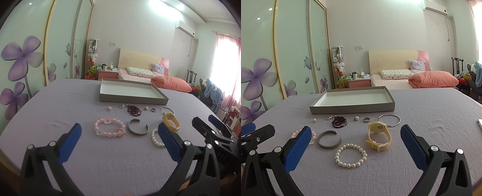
How far off is the grey metal cuff at (329, 139) from whoever took this picture?
Estimated at 265 mm.

How far off is the yellow watch at (378, 135) from whoever took this picture?
Estimated at 272 mm.

How far off is the spot at (398, 146) from whoever took this picture?
Estimated at 227 mm.

How far off is the empty grey tray at (353, 108) from whoever took this picture?
Estimated at 379 mm.

How far off is the spot at (381, 28) from whoever took this picture?
Estimated at 2014 mm.

How far off is the spot at (344, 26) from whoever took this picture?
Estimated at 2022 mm.

How much distance separates the camera from the spot at (270, 99)?
It's 681 mm away.

What's the camera depth reading for the spot at (311, 75)?
It's roughly 1520 mm from the lens.

